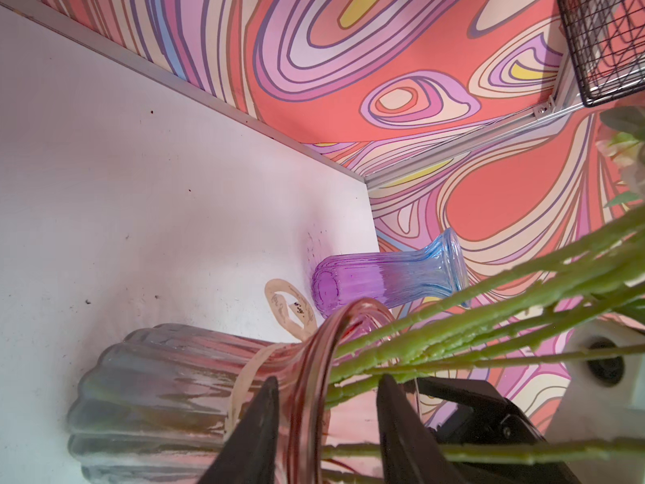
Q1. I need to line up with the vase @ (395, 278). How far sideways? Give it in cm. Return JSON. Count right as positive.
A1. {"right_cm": 9.9}

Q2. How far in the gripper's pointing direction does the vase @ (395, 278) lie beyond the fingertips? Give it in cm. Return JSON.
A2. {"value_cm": 26.2}

